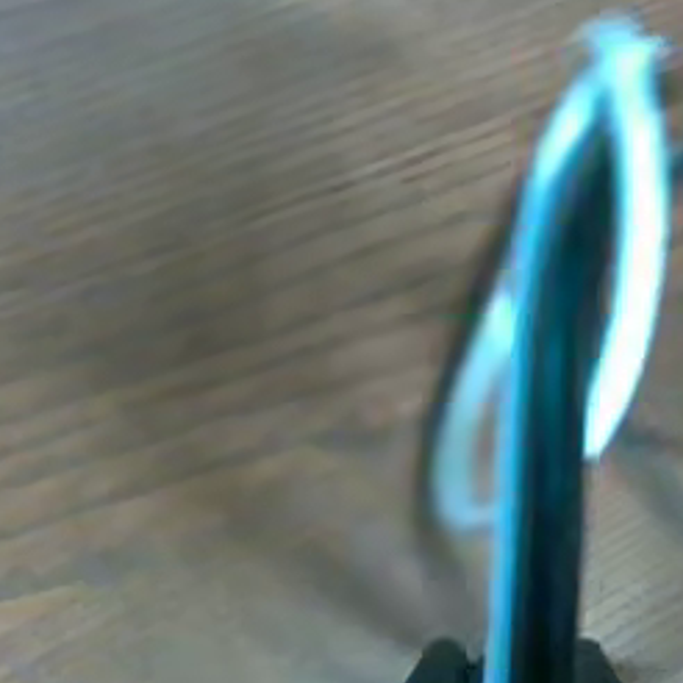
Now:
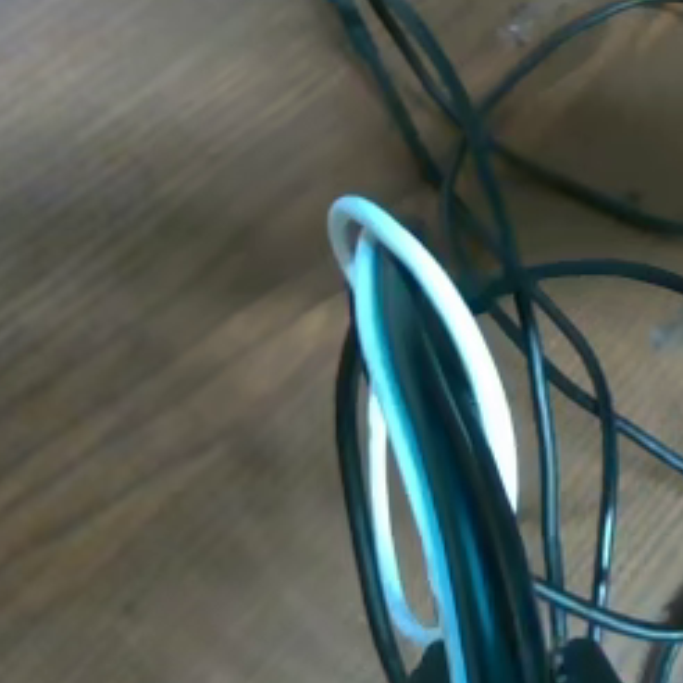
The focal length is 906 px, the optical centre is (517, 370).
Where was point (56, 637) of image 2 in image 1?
[419, 450]
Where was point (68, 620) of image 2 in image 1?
[432, 439]
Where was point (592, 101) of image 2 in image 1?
out of view
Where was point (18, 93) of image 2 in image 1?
out of view
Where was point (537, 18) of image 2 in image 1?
out of view
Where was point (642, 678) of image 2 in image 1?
out of view
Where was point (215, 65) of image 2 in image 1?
out of view
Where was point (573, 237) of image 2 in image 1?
out of view
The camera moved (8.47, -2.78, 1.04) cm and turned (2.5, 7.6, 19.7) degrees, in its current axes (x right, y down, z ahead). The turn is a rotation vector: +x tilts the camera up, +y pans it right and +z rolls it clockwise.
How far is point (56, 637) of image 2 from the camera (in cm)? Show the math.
Match in image 1: (419, 450)
Lens distortion: small
Corrected for the turn = (419, 450) rotated by (-2.5, -7.6, -19.7) degrees = (337, 541)
Parallax in x = 337 - 56 = 281 px
Pixels from centre = 337 - 517 = -180 px
Depth = (focal length * move right - pixels from centre * move ahead) / parallax = (906 * 8.47 - (-180) * 1.04) / 281 = (7673.82 - (-187.2)) / 281 = 7861.02 / 281 = 28.0 cm
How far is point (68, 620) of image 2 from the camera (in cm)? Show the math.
Match in image 1: (432, 439)
Lens distortion: small
Corrected for the turn = (432, 439) rotated by (-2.5, -7.6, -19.7) degrees = (346, 526)
Parallax in x = 346 - 68 = 278 px
Pixels from centre = 346 - 517 = -171 px
Depth = (focal length * move right - pixels from centre * move ahead) / parallax = (906 * 8.47 - (-171) * 1.04) / 278 = (7673.82 - (-177.84)) / 278 = 7851.66 / 278 = 28.2 cm
